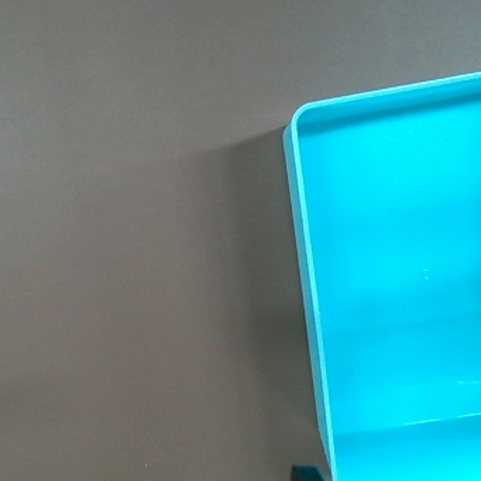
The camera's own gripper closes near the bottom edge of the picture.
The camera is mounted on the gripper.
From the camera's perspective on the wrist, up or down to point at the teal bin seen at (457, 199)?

Up.

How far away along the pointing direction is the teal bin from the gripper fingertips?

13 inches.

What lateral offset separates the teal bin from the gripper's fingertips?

Right 10 inches.

